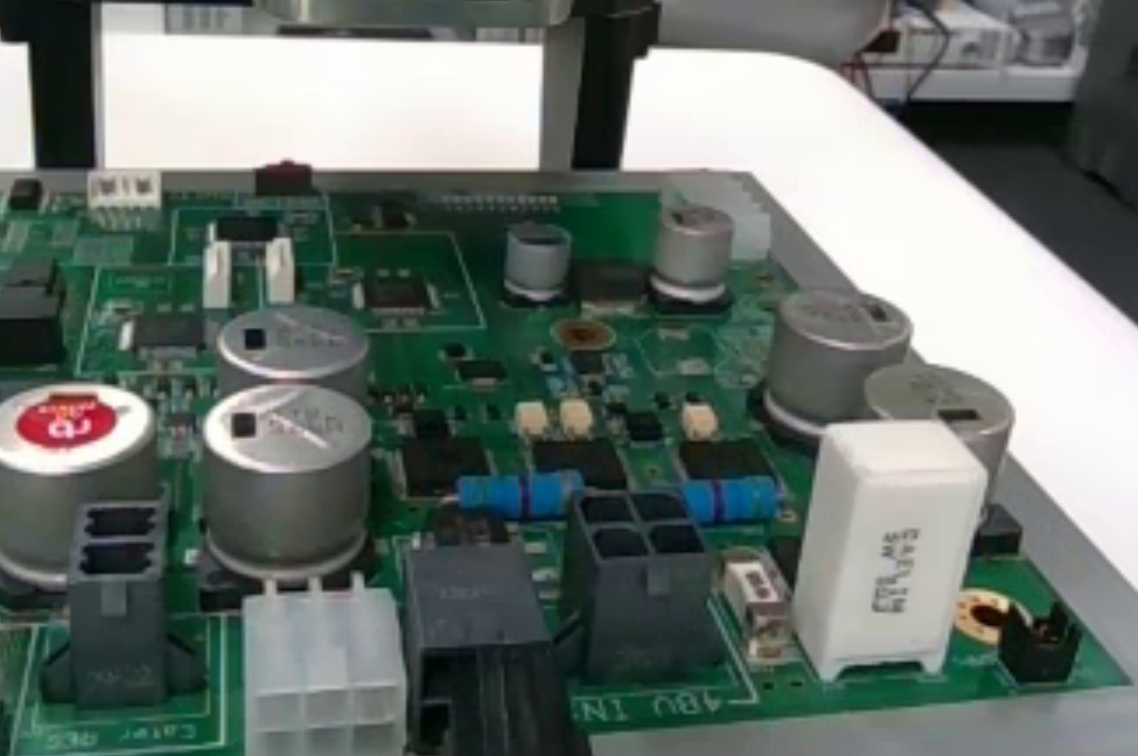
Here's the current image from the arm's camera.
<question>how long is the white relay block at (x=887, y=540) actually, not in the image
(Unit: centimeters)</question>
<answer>2.5 cm</answer>
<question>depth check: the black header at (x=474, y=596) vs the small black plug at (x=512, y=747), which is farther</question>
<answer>the black header</answer>
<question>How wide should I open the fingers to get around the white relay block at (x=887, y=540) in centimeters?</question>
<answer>1.6 cm</answer>
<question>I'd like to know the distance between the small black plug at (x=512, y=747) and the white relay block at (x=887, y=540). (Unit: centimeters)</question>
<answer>4.4 cm</answer>
